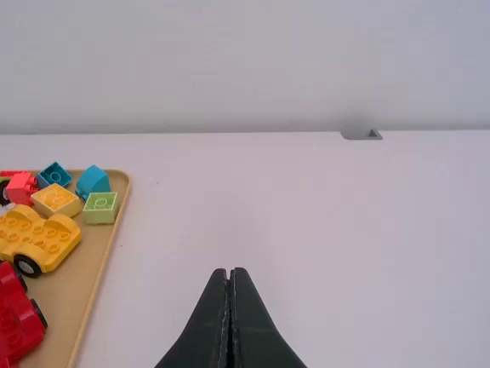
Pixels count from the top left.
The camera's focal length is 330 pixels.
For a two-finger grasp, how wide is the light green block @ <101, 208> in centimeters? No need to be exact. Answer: 4
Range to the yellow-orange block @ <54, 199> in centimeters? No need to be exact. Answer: 38
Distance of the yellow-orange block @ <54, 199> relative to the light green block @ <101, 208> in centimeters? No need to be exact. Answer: 6
